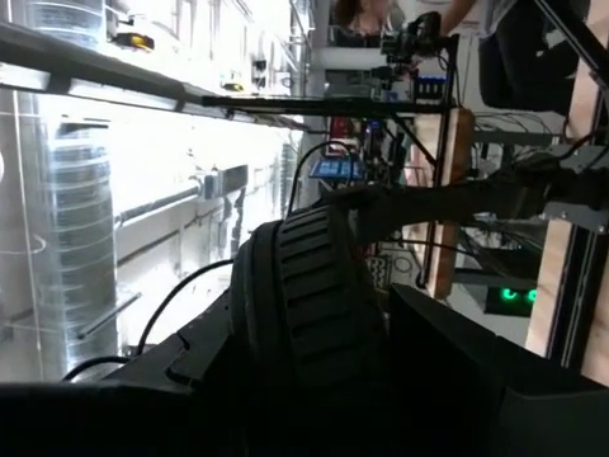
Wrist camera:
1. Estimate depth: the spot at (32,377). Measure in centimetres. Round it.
241 cm
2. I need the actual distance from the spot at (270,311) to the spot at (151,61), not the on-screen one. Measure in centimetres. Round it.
344 cm
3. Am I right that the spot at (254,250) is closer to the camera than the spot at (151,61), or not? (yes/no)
yes
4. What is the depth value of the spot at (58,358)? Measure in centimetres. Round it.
241 cm
